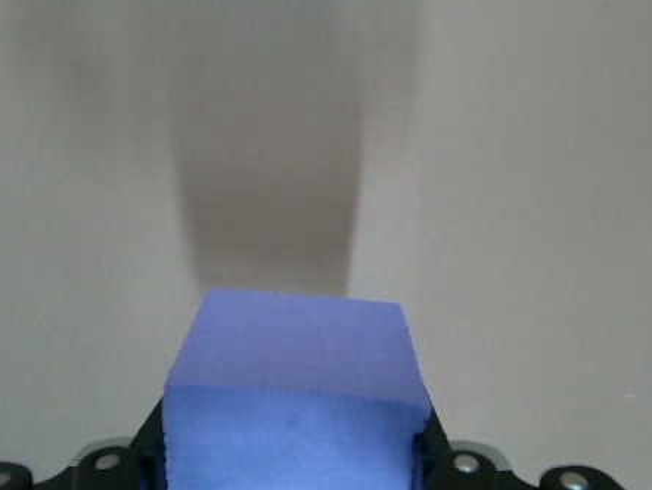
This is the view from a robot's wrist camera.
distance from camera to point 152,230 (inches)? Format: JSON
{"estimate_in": 8.9}

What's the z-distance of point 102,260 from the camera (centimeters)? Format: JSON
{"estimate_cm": 22.8}

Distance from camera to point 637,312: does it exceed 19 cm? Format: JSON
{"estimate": true}

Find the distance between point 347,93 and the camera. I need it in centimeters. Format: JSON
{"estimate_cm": 21.6}

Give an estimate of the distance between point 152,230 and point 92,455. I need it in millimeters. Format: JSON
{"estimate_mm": 119}

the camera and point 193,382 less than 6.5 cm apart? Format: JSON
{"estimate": false}

